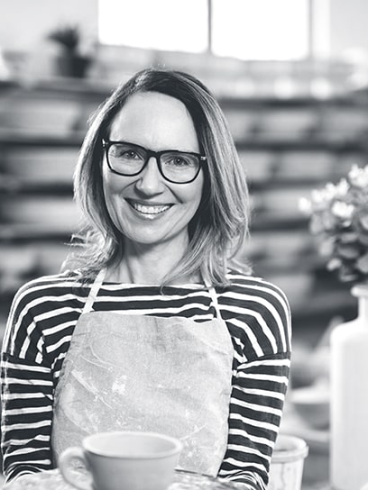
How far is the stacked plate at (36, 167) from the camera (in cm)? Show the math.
Edges: (3, 163), (76, 163)
Physical size ≈ 36.1 cm
Size in pixels = 76 - 3 = 73 px
Focal length ≈ 990 px
Distance = focal length × physical size / size in pixels = 990 × 36.1 / 73 = 489.6 cm
